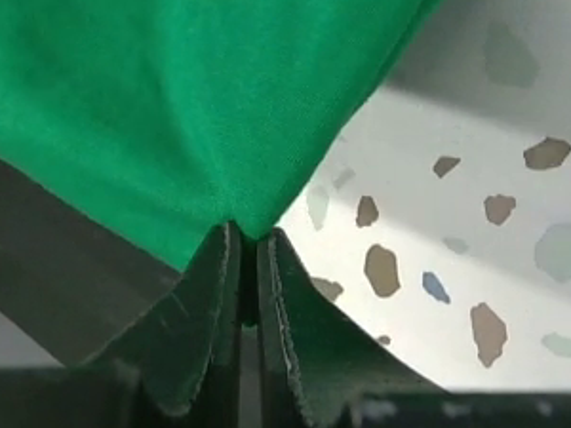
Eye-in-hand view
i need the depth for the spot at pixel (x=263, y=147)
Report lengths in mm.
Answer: 157 mm
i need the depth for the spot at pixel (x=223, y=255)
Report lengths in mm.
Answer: 120 mm
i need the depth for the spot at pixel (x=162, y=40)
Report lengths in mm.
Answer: 192 mm
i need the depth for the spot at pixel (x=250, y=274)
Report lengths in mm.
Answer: 117 mm
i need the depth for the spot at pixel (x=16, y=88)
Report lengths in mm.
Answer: 189 mm
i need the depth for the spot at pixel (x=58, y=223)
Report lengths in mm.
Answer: 401 mm
